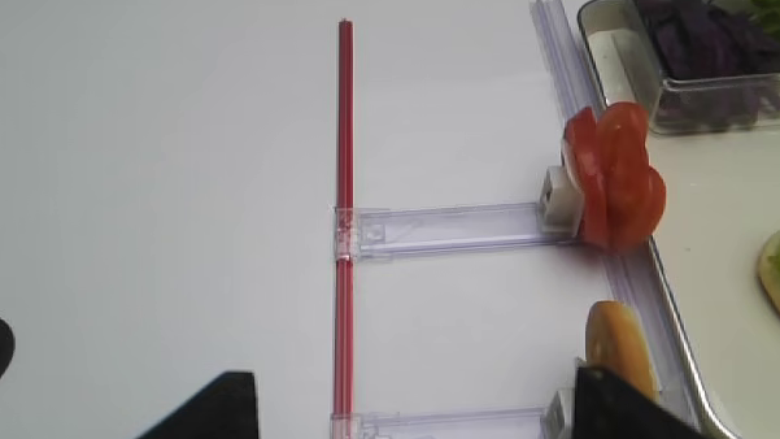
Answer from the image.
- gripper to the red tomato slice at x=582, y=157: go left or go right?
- right
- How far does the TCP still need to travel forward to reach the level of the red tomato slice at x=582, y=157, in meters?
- 0.252 m
